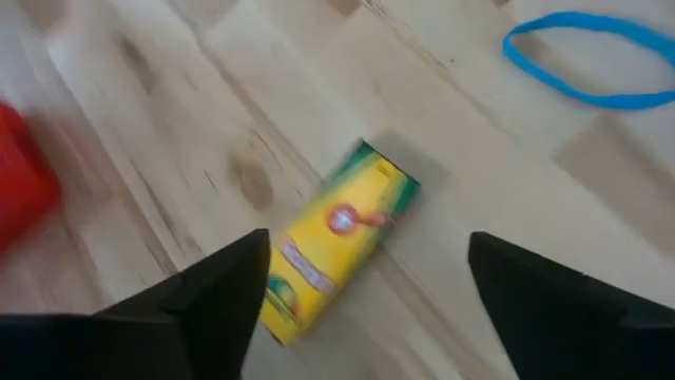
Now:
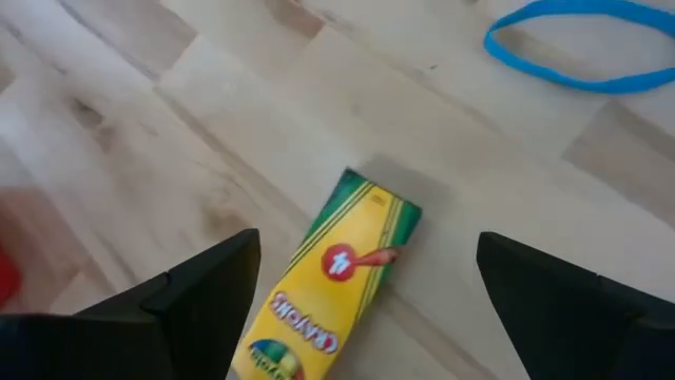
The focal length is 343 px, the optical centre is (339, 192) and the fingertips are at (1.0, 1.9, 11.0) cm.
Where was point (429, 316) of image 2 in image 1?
[411, 275]
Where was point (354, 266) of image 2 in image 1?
[354, 224]
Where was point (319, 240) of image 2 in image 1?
[326, 198]
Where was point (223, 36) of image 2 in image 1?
[267, 3]
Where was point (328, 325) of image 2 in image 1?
[326, 271]
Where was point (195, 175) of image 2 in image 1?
[224, 125]
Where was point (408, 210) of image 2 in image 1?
[407, 183]
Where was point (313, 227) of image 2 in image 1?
[323, 187]
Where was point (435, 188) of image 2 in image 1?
[434, 167]
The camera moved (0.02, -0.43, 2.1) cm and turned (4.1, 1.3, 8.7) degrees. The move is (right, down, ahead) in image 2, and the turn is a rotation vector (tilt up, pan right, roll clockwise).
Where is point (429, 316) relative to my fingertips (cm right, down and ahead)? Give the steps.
In image 1: (411, 275)
Lens distortion: small
Without the rotation = (411, 275) rotated by (-4.1, -1.3, -8.7) degrees = (418, 289)
Shift in y = 289 - 316 = -27 px
Pixels from centre = 289 - 192 = 97 px
Depth = (focal length × move down - pixels from centre × move ahead) / shift = (343 × (-0.43) - 97 × 2.1) / (-27) = (-147.49 - 203.7) / (-27) = -351.19 / (-27) = 13.0 cm
Right of the camera = (x - centre x) × depth / focal length = (429 - 339) × 13.0 / 343 = 3.4 cm
Down from the camera = (y - centre y) × depth / focal length = (316 - 192) × 13.0 / 343 = 4.7 cm
Offset = (right, down, depth) - fingertips = (3.4, 4.7, 13.0) - (1.0, 1.9, 11.0) = (2.4, 2.8, 2.0) cm
Is that point where the fingertips would close? no
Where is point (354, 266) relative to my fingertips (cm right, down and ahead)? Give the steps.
In image 1: (354, 224)
Lens distortion: small
Without the rotation = (354, 224) rotated by (-4.1, -1.3, -8.7) degrees = (353, 247)
Shift in y = 247 - 266 = -19 px
Pixels from centre = 247 - 192 = 55 px
Depth = (focal length × move down - pixels from centre × move ahead) / shift = (343 × (-0.43) - 55 × 2.1) / (-19) = (-147.49 - 115.5) / (-19) = -262.99 / (-19) = 13.8 cm
Right of the camera = (x - centre x) × depth / focal length = (354 - 339) × 13.8 / 343 = 0.6 cm
Down from the camera = (y - centre y) × depth / focal length = (266 - 192) × 13.8 / 343 = 3.0 cm
Offset = (right, down, depth) - fingertips = (0.6, 3.0, 13.8) - (1.0, 1.9, 11.0) = (-0.4, 1.1, 2.8) cm
Is that point where the fingertips would close? no
